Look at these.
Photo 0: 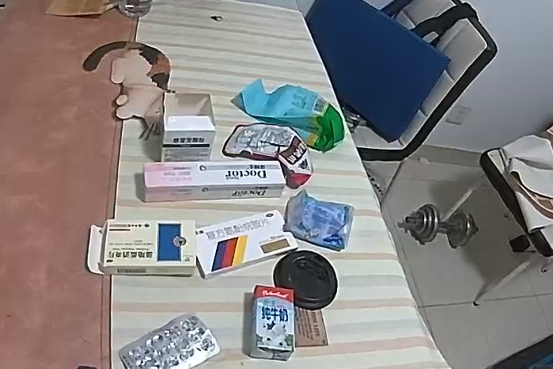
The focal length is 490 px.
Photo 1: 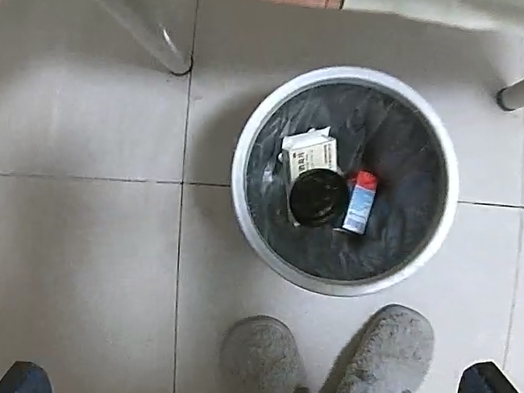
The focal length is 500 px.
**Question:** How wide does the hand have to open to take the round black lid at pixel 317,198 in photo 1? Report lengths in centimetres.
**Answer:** 8.6

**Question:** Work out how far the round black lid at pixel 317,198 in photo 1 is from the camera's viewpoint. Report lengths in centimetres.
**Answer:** 70.1

